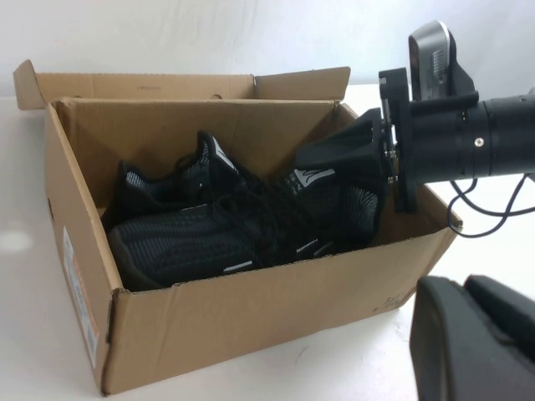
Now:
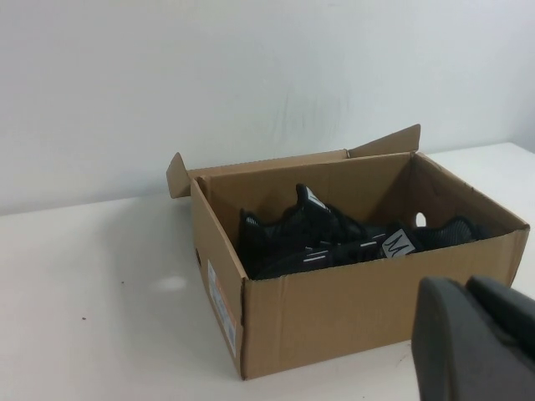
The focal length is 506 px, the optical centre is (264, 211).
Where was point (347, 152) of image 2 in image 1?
[254, 79]
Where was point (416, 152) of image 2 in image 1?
[341, 102]
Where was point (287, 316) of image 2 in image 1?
[173, 328]
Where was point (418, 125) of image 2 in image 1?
[346, 68]
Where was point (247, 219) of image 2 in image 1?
[128, 175]
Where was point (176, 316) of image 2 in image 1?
[13, 293]
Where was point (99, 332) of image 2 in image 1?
out of view
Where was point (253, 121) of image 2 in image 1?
[141, 19]
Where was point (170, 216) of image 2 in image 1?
[15, 136]
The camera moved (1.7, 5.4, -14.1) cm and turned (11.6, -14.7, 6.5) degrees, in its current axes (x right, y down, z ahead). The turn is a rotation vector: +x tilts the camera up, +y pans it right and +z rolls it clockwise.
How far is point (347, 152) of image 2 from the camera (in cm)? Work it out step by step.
Match in image 1: (254, 79)
Lens distortion: small
Without the rotation = (254, 79) rotated by (-11.6, 14.7, -6.5) degrees = (375, 177)
Disparity in x = 375 - 347 = 28 px
Pixels from centre = 375 - 264 = 111 px
Depth = (focal length * move right - pixels from centre * move ahead) / disparity = (506 * 1.7 - 111 * (-14.1)) / 28 = (860.2 - (-1565.1)) / 28 = 2425.3 / 28 = 86.6 cm
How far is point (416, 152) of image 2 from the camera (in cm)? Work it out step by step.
Match in image 1: (341, 102)
Lens distortion: small
Without the rotation = (341, 102) rotated by (-11.6, 14.7, -6.5) degrees = (471, 186)
Disparity in x = 471 - 416 = 55 px
Pixels from centre = 471 - 264 = 207 px
Depth = (focal length * move right - pixels from centre * move ahead) / disparity = (506 * 1.7 - 207 * (-14.1)) / 55 = (860.2 - (-2918.7)) / 55 = 3778.9 / 55 = 68.7 cm
